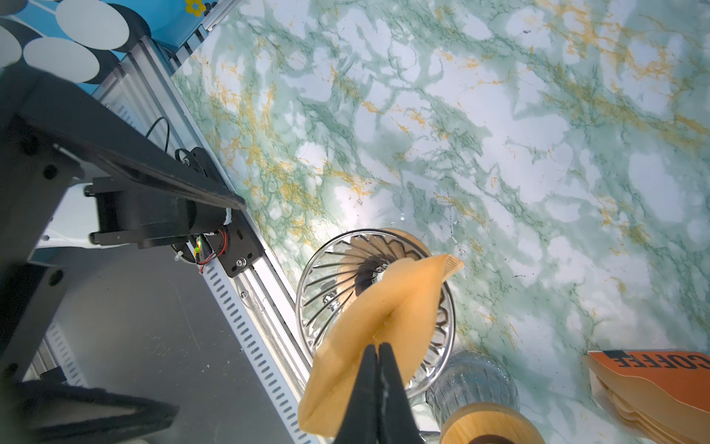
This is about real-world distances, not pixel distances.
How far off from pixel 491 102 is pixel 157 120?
535mm

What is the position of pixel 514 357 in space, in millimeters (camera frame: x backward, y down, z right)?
(-320, 171, 179)

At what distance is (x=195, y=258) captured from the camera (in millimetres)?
416

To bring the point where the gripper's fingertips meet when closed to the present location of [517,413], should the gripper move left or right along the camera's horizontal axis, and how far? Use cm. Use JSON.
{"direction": "right", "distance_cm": 13.0}

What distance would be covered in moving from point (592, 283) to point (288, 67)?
0.50 meters

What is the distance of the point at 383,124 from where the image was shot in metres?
0.35

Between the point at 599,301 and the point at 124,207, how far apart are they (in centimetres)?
55.0

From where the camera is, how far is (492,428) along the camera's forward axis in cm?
22.5

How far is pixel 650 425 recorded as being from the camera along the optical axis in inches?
9.83

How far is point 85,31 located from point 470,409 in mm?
710

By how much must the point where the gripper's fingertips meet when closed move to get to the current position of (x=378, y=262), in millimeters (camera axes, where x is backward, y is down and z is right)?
(-138, -9, 4)

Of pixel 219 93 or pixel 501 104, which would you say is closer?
pixel 501 104

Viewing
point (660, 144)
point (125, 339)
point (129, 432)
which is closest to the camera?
point (129, 432)

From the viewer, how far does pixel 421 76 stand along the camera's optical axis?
0.34 meters

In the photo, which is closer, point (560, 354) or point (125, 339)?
point (560, 354)

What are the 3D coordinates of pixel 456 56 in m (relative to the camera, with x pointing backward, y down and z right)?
(-0.328, -0.198, 0.106)

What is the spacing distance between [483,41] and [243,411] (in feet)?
2.05

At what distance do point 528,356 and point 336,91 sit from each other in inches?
16.77

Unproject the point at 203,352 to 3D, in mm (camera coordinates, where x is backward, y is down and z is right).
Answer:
(-415, 215, -292)

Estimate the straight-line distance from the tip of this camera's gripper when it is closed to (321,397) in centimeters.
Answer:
4.1

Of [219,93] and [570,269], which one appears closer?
[570,269]

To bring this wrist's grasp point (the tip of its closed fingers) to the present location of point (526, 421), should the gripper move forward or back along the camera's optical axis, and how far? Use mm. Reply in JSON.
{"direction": "forward", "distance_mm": 127}

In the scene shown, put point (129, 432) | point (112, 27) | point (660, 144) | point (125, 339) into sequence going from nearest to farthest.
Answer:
point (129, 432) → point (660, 144) → point (112, 27) → point (125, 339)

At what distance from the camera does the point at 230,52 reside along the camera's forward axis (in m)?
0.40

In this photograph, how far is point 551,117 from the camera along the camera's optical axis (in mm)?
306

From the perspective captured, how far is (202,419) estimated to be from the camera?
0.42 metres

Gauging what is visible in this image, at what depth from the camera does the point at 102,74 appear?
0.44 m
